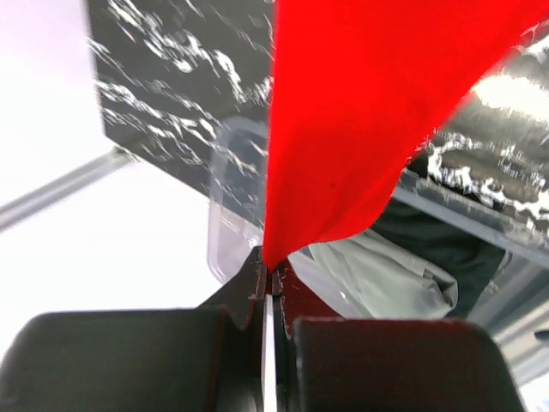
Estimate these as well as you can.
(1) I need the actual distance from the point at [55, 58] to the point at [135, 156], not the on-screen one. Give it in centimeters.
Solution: about 20 cm
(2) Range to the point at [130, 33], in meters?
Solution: about 0.49 m
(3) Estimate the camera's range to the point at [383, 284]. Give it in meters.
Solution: about 0.37 m
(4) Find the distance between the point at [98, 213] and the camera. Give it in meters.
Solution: about 0.60 m
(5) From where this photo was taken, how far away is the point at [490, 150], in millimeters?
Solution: about 337 mm
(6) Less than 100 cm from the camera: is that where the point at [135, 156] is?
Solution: yep
